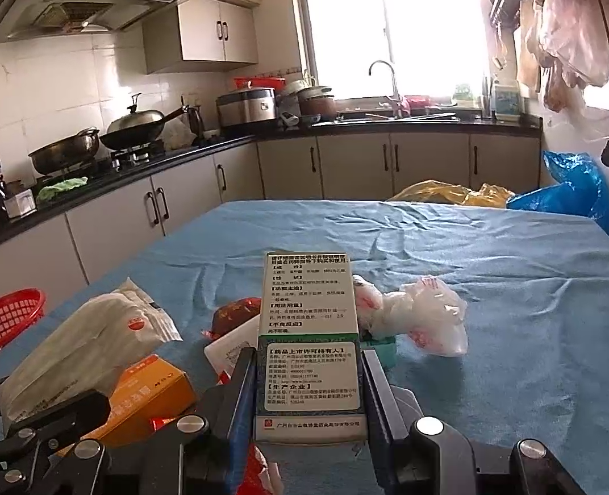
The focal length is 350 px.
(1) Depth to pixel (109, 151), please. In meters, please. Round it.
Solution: Roughly 1.44 meters.
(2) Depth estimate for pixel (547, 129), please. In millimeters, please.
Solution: Looks like 1106 millimeters.
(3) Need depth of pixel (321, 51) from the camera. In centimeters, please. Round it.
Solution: It's 210 centimeters away.
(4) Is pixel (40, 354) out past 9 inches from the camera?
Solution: No.
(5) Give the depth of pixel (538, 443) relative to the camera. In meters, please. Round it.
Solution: It's 0.06 meters away.
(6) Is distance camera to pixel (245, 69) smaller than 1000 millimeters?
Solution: No.
